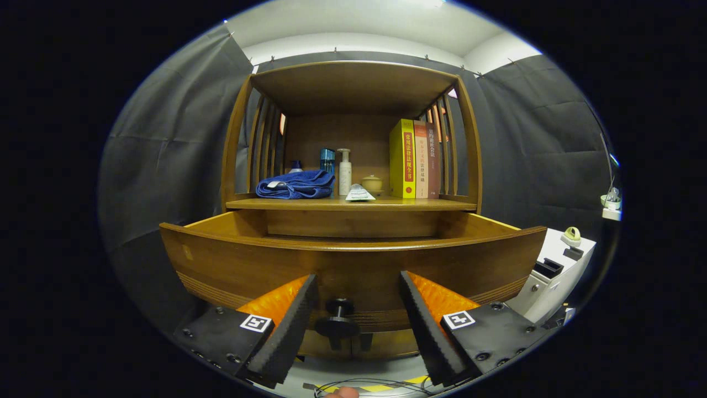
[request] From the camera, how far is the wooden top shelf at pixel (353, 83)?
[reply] 15.9 inches
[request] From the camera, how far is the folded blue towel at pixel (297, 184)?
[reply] 16.7 inches
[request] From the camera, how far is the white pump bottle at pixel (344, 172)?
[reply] 24.5 inches
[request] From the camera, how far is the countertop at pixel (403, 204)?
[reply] 13.8 inches
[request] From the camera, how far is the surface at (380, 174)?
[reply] 26.3 inches
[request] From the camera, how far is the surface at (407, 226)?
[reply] 19.5 inches
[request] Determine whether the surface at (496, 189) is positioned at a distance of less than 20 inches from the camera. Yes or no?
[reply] no
